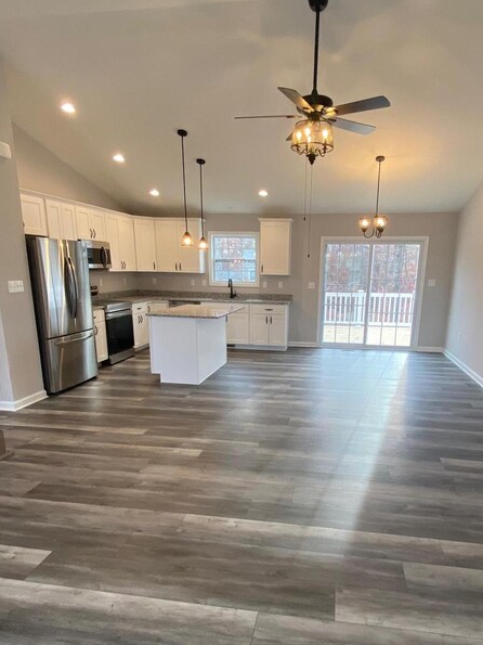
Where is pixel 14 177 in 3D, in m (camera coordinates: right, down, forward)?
(-2.28, -1.43, 4.52)

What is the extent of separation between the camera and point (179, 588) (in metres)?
1.79

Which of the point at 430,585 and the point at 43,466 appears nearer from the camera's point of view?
the point at 430,585

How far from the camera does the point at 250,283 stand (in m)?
8.21

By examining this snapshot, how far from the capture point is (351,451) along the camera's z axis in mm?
3202

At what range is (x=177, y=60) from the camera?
440cm

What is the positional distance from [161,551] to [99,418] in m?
2.24

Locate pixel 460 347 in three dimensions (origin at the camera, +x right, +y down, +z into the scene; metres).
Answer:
(3.64, 0.43, 6.29)

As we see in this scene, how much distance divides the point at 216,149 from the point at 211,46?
1.75 m

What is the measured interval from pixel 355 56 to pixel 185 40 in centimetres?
160

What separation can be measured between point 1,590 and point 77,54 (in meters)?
4.72

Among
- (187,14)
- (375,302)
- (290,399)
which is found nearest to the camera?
(187,14)

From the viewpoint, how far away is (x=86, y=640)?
154cm

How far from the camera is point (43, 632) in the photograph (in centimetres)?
159

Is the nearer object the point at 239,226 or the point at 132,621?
the point at 132,621

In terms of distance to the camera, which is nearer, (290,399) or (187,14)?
(187,14)

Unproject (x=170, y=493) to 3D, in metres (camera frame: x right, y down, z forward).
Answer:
(-0.48, 1.18, 2.62)

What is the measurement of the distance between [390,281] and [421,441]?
4.81 metres

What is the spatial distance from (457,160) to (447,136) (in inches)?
26.2

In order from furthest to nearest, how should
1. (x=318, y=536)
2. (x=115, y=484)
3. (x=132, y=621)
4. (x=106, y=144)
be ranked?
1. (x=106, y=144)
2. (x=115, y=484)
3. (x=318, y=536)
4. (x=132, y=621)

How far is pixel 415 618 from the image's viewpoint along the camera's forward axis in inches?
60.8

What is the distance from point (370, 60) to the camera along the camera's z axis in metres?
4.05

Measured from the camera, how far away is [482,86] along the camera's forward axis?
4.13 metres
